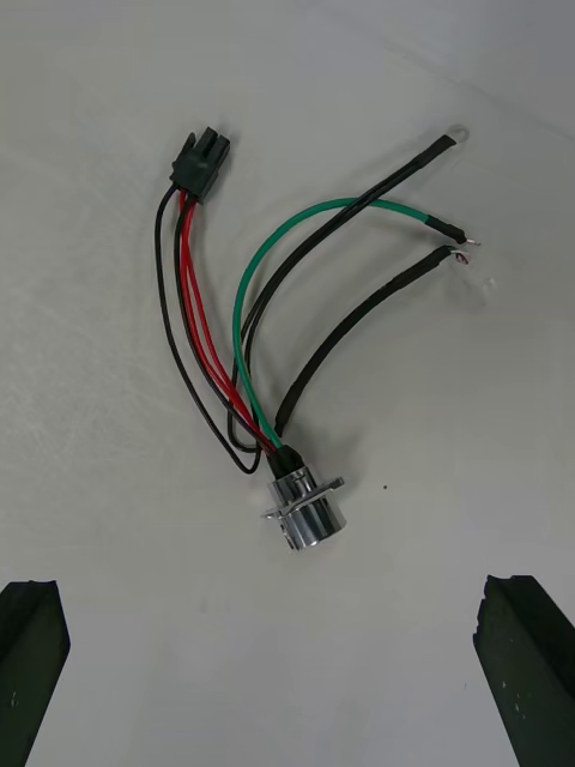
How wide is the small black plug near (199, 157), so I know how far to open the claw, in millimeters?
Looks like 15 mm.
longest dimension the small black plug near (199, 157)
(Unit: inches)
I make the small black plug near (199, 157) about 1.0 in.
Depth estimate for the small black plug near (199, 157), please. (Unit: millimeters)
About 170 mm from the camera.
